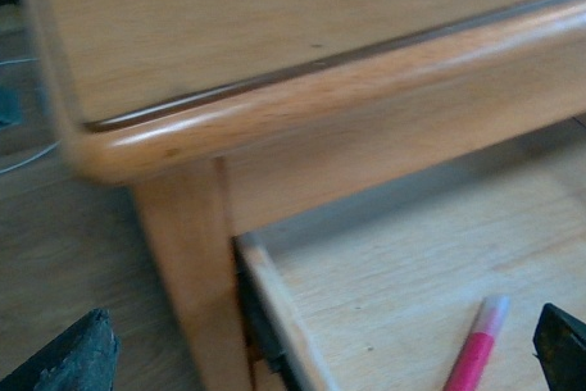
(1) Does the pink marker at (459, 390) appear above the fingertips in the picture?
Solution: No.
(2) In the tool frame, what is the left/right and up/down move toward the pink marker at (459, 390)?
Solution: It's 0.109 metres to the right and 0.177 metres down in the gripper's frame.
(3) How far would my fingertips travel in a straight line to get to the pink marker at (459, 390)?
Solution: Looks like 0.253 metres.
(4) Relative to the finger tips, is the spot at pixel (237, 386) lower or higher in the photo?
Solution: In the photo, the spot at pixel (237, 386) appears lower than the finger tips.
